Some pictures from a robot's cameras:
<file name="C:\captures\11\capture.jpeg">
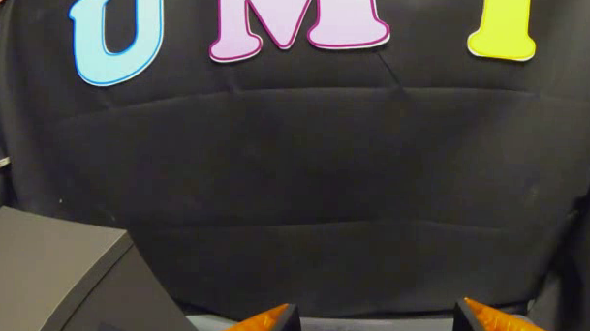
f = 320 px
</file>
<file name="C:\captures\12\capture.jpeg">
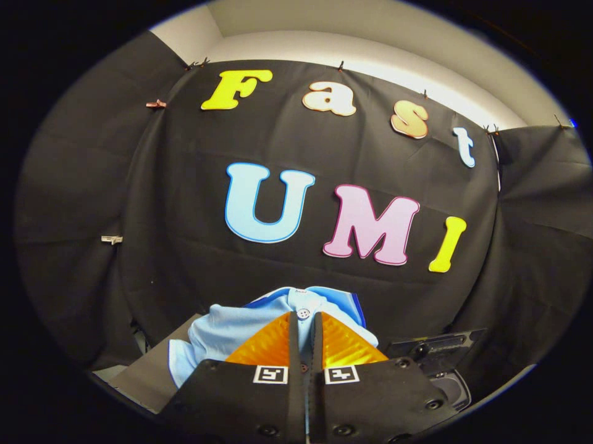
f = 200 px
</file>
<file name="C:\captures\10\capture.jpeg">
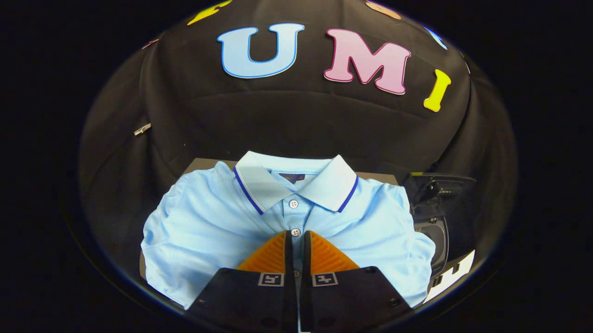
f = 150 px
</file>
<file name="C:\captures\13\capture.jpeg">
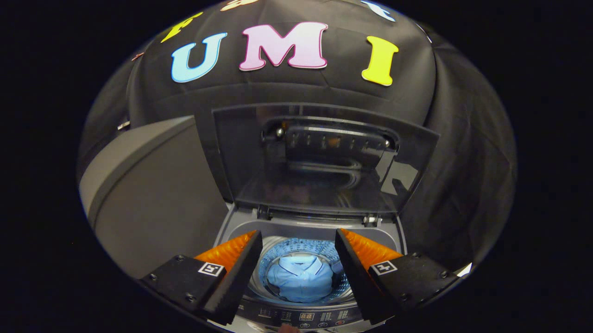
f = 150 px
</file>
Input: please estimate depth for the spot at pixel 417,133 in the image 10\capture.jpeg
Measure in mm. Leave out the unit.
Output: 601
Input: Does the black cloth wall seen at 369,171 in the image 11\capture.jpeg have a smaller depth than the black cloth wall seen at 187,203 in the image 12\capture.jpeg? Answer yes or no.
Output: Yes.
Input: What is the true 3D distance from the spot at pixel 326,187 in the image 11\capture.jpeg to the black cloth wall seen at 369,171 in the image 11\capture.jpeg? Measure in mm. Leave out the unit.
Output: 92
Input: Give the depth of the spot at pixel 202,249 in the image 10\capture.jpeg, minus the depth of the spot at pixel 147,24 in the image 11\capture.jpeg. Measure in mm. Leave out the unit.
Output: -417
